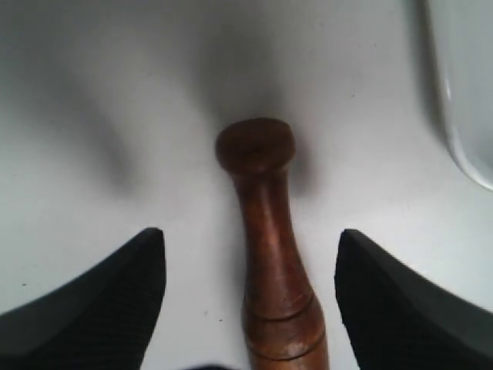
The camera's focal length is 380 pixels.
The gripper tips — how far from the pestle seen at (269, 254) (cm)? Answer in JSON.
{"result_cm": 0.9}
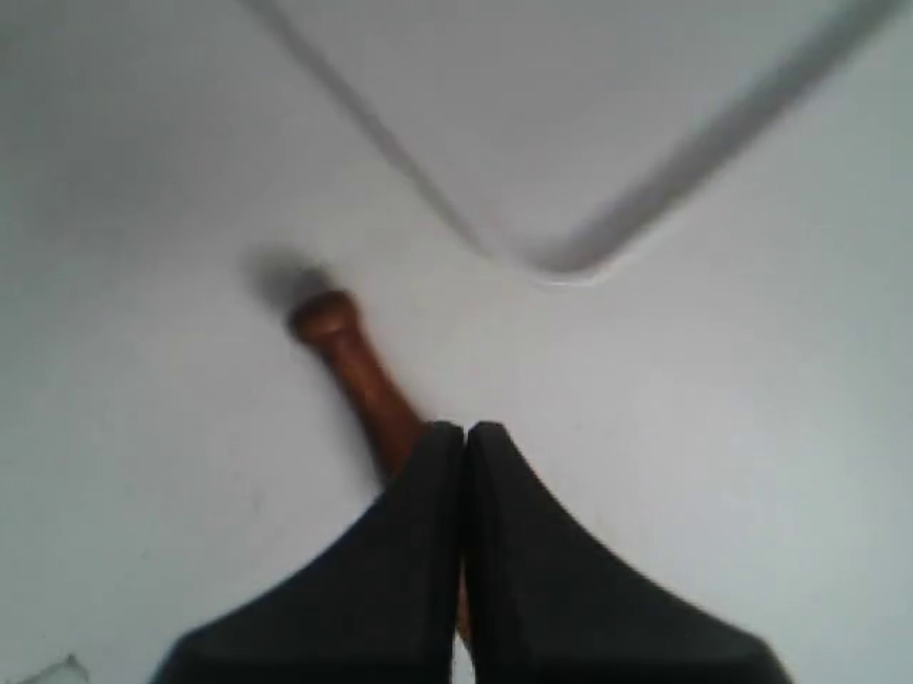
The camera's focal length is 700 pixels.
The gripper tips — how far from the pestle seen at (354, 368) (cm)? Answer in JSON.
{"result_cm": 12.6}
